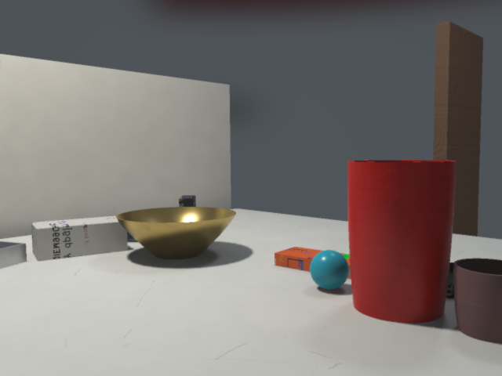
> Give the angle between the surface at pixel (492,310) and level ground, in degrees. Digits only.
86
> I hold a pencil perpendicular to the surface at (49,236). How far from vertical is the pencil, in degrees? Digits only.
90
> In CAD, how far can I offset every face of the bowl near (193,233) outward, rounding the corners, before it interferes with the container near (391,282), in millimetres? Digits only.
183
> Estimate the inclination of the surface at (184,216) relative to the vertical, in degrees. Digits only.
38
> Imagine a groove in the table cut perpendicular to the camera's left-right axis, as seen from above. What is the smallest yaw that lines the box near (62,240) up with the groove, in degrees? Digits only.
59
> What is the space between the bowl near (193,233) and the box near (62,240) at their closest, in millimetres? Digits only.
7
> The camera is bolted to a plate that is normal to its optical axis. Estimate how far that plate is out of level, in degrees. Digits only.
86
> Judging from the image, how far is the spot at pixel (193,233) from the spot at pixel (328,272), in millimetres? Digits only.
177
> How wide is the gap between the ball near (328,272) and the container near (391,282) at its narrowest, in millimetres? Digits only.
15
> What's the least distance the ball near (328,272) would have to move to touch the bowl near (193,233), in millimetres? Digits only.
138
